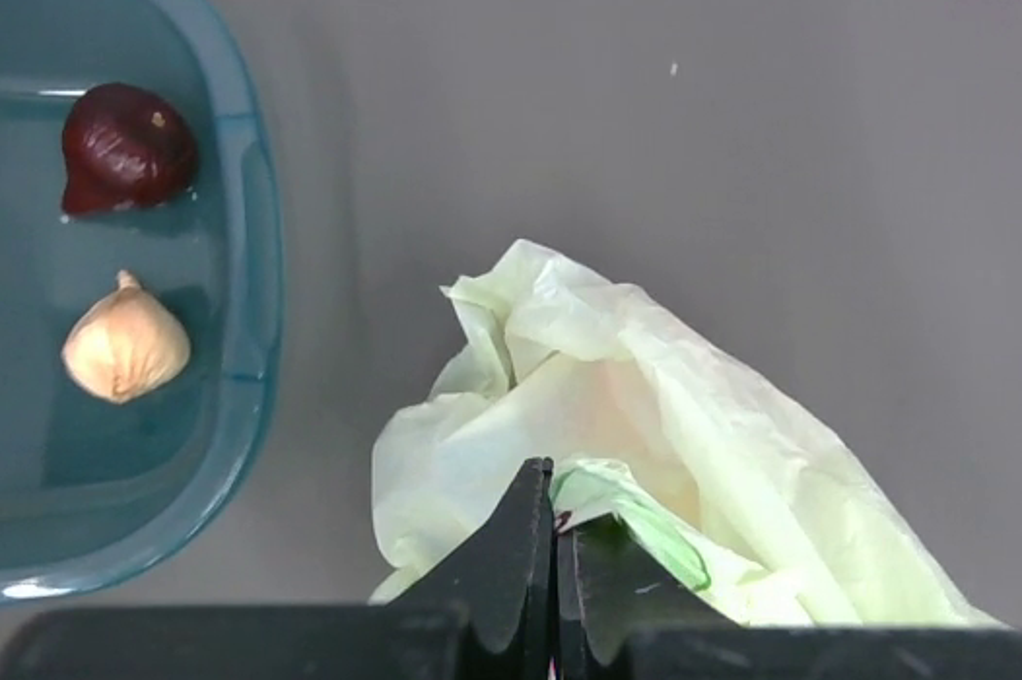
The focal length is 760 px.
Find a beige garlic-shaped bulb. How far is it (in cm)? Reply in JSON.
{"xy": [127, 344], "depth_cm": 31.1}
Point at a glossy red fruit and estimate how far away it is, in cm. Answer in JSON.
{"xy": [133, 154], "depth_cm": 31.4}
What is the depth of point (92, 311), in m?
0.317
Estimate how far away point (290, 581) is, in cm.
36.0
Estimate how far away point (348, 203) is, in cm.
37.6
